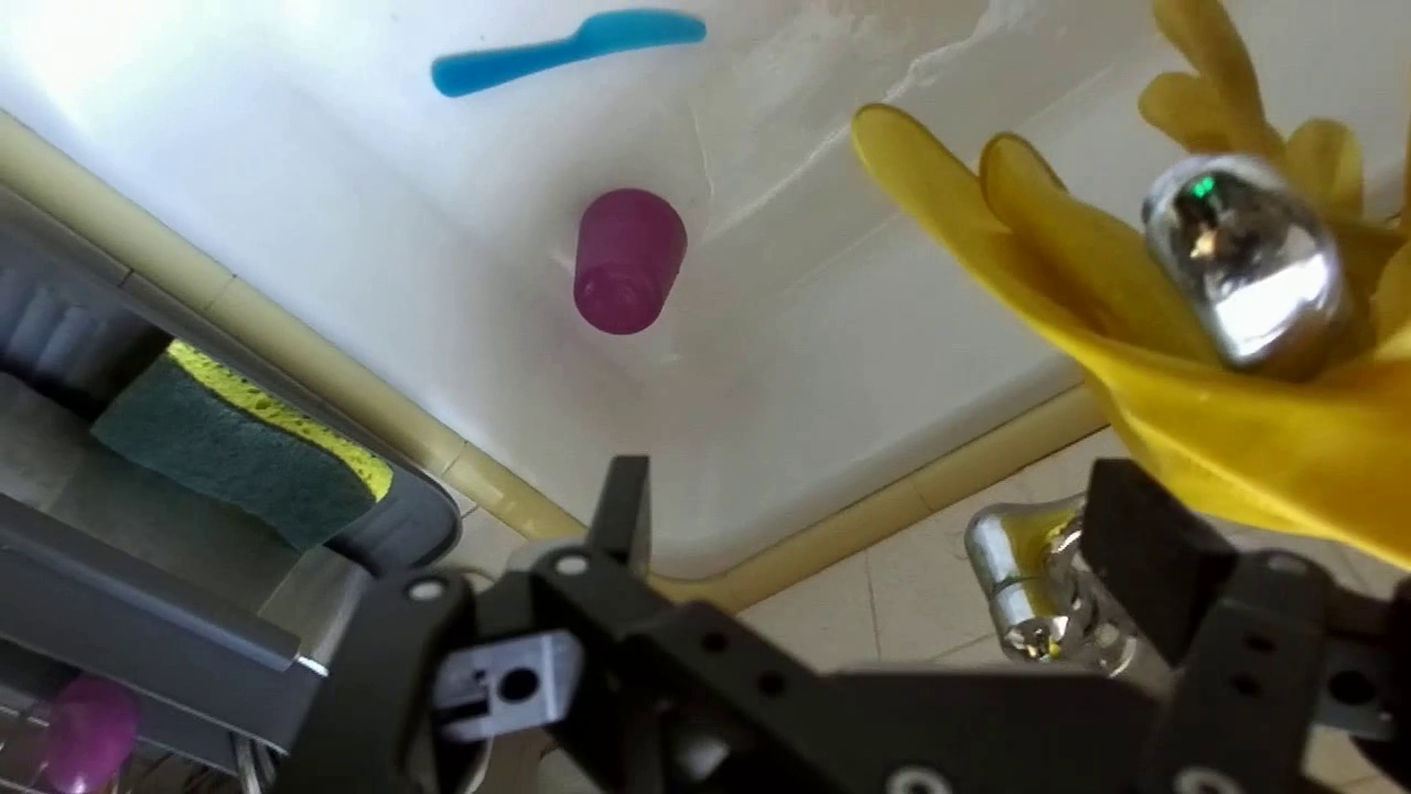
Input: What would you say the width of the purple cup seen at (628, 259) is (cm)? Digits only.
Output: 7.1
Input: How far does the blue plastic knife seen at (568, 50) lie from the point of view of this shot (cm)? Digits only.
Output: 50.1
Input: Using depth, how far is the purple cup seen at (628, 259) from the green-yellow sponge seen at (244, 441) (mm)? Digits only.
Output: 237
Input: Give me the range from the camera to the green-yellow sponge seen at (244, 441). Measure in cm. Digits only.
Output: 37.8
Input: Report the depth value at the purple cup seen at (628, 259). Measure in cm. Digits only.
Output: 50.9
